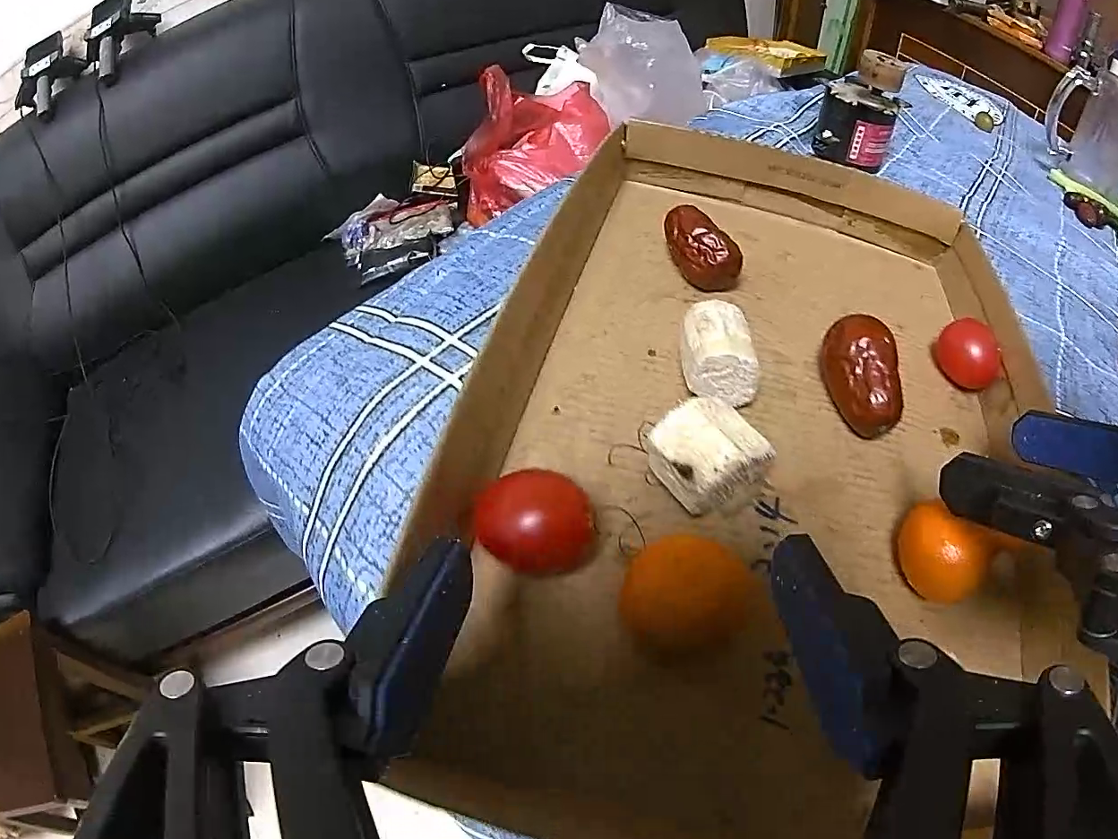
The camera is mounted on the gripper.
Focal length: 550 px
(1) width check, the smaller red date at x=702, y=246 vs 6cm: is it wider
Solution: No
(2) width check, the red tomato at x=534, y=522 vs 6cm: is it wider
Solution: No
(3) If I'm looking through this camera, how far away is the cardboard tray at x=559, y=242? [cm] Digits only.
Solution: 20.9
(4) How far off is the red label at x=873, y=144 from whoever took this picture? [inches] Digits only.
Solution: 13.3
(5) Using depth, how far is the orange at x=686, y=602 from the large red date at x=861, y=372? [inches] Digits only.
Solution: 4.3
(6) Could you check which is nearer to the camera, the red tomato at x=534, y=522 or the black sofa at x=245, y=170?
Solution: red tomato
